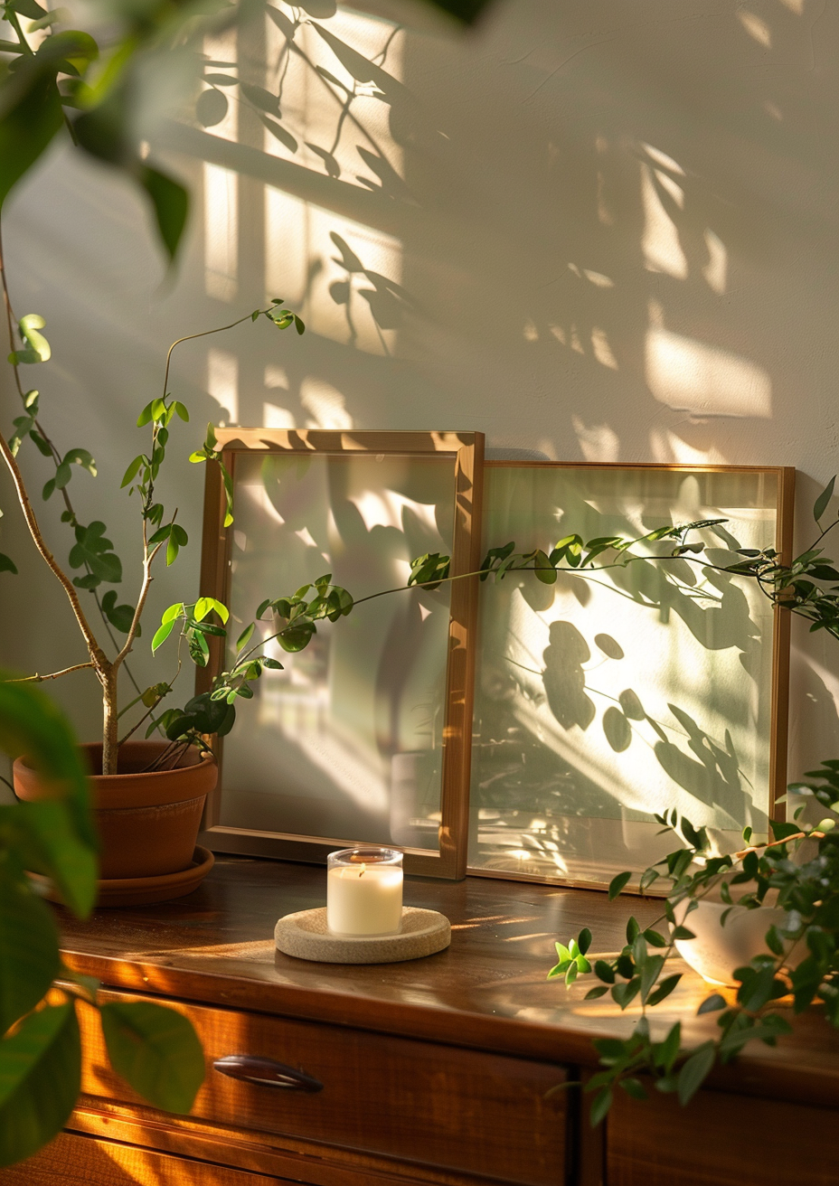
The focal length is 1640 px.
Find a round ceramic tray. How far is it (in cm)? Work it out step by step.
Location: (141, 885)
Endpoints: (46, 897), (205, 875)
Size in the image = sqrt((205 - 46)**2 + (897 - 875)**2) = 161 px
True size ~ 15.5 cm
Distance from the camera = focal length * true size / size in the image = 1640 * 15.5 / 161 = 157.9 cm
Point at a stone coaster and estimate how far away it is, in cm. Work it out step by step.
Location: (362, 947)
Endpoints: (274, 939), (450, 937)
Size in the image = sqrt((450 - 274)**2 + (939 - 937)**2) = 176 px
True size ~ 15.5 cm
Distance from the camera = focal length * true size / size in the image = 1640 * 15.5 / 176 = 144.4 cm
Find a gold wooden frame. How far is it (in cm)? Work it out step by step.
Location: (456, 627)
Endpoints: (353, 432), (406, 870)
Size in the image = sqrt((406 - 353)**2 + (870 - 432)**2) = 441 px
True size ~ 45.5 cm
Distance from the camera = focal length * true size / size in the image = 1640 * 45.5 / 441 = 169.2 cm
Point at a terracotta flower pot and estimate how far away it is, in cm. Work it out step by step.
Location: (139, 808)
Endpoints: (15, 779), (198, 820)
Size in the image = sqrt((198 - 15)**2 + (820 - 779)**2) = 188 px
True size ~ 18.0 cm
Distance from the camera = focal length * true size / size in the image = 1640 * 18.0 / 188 = 157.0 cm
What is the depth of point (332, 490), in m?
1.752
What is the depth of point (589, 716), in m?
1.659
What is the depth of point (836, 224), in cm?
158.8
